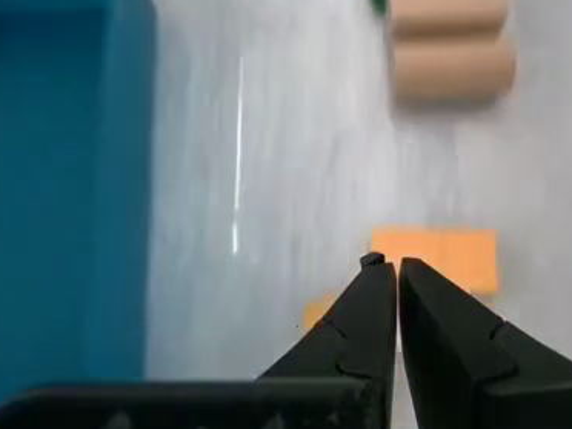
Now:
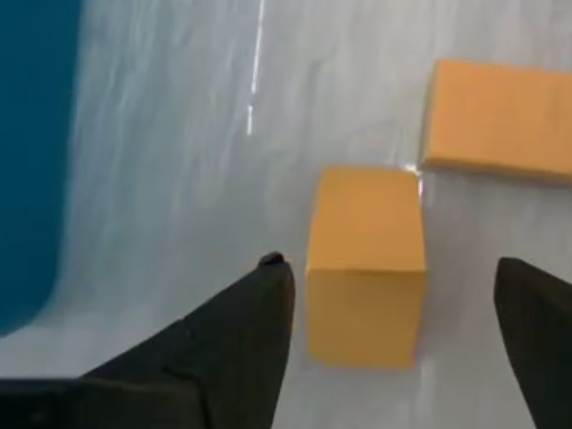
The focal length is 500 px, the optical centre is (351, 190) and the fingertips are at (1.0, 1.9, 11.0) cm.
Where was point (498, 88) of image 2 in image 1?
[408, 243]
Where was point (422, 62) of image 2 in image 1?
[362, 229]
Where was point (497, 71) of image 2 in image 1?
[408, 230]
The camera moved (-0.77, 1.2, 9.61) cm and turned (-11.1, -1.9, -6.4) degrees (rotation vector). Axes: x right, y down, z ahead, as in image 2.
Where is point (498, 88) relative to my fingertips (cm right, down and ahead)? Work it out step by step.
Same point in image 1: (408, 243)
Lens distortion: small
With the camera's turn undone = (408, 243) rotated by (11.1, 1.9, 6.4) degrees = (424, 153)
Parallax in x = 424 - 498 = -74 px
Pixels from centre = 424 - 351 = 73 px
Depth = (focal length × move right - pixels from centre × move ahead) / parallax = (500 × (-0.77) - 73 × 9.61) / (-74) = (-385 - 701.53) / (-74) = -1086.53 / (-74) = 14.7 cm
Right of the camera = (x - centre x) × depth / focal length = (498 - 351) × 14.7 / 500 = 4.3 cm
Down from the camera = (y - centre y) × depth / focal length = (88 - 190) × 14.7 / 500 = -3.0 cm
From the fingertips = (right, down, depth) - fingertips = (4.3, -3.0, 14.7) - (1.0, 1.9, 11.0) = (3.3, -4.9, 3.7) cm
Between the fingers? no
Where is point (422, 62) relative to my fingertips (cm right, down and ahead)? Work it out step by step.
Same point in image 1: (362, 229)
Lens distortion: small
With the camera's turn undone = (362, 229) rotated by (11.1, 1.9, 6.4) degrees = (380, 134)
Parallax in y = 134 - 62 = 72 px
Pixels from centre = 134 - 190 = -56 px
Depth = (focal length × move down - pixels from centre × move ahead) / parallax = (500 × 1.2 - (-56) × 9.61) / 72 = (600 - (-538.16)) / 72 = 1138.16 / 72 = 15.8 cm
Right of the camera = (x - centre x) × depth / focal length = (422 - 351) × 15.8 / 500 = 2.2 cm
Down from the camera = (y - centre y) × depth / focal length = (62 - 190) × 15.8 / 500 = -4.0 cm
From the fingertips = (right, down, depth) - fingertips = (2.2, -4.0, 15.8) - (1.0, 1.9, 11.0) = (1.2, -5.9, 4.8) cm
Between the fingers? no
